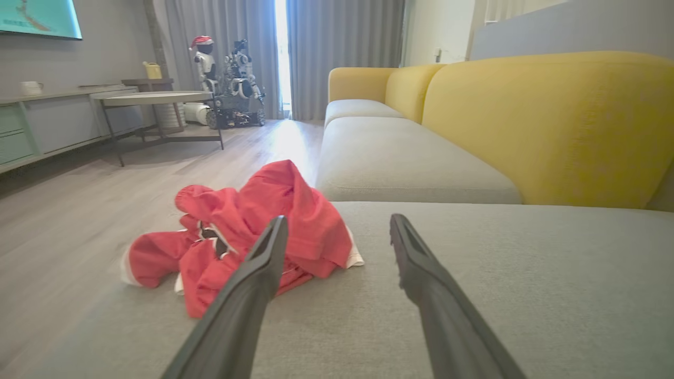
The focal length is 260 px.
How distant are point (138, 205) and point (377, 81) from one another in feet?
7.891

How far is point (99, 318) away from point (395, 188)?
59.8cm

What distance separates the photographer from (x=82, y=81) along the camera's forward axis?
6.746 ft

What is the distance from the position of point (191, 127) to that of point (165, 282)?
335.6 centimetres

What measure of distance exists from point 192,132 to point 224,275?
10.246 ft

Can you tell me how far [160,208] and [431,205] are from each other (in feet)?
4.255

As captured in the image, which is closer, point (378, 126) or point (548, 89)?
point (548, 89)

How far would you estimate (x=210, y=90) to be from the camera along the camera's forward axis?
3.186 m

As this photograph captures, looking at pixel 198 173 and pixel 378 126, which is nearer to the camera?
pixel 378 126

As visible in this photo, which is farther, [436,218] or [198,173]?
[198,173]

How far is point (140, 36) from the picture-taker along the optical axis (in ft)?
8.823

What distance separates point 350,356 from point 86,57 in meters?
3.148

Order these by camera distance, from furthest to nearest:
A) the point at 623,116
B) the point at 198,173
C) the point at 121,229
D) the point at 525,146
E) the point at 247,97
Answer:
the point at 247,97 → the point at 198,173 → the point at 121,229 → the point at 525,146 → the point at 623,116

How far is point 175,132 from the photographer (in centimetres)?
282.5

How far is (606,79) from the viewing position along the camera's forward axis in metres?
0.535

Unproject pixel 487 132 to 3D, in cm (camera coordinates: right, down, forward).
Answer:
(53.7, -24.6, 90.7)

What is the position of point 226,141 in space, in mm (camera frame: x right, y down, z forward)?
(-1057, -569, 2451)

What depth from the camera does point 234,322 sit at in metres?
0.064

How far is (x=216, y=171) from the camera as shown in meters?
1.699

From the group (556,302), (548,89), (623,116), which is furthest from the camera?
(548,89)

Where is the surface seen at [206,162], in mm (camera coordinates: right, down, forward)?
(-964, -282, 1880)

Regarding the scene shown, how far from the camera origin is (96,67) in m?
2.172

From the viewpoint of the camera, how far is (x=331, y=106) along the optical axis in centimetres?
238.0
